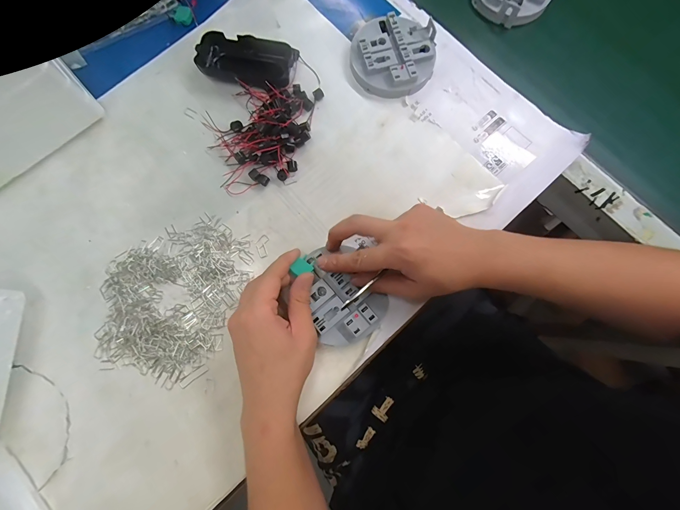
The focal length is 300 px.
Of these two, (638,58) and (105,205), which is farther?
(638,58)

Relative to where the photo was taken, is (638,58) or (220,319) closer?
(220,319)

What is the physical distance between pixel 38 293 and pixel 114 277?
0.266 feet

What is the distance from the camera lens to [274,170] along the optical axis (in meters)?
0.357

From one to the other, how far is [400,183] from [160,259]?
0.283 metres

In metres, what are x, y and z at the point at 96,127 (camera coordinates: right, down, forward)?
(-0.292, -0.153, 0.363)

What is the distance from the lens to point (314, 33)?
0.391 meters

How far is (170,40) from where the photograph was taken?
0.391m

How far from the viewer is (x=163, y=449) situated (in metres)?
0.299

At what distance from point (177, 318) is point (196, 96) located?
0.869ft

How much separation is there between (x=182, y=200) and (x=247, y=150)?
0.314ft

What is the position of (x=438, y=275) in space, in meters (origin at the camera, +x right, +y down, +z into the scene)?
(0.087, 0.018, 0.266)

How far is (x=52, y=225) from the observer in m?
0.343

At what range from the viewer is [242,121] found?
36.0 cm

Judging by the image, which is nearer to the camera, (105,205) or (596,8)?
(105,205)

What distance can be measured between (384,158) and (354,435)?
1.211 ft

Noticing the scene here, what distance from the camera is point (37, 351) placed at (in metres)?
0.315

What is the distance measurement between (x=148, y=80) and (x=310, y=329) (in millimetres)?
364

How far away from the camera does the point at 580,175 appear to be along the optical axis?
1.176 feet

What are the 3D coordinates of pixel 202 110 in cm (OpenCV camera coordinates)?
(-16.7, -17.6, 36.9)

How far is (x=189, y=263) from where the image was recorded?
0.335m
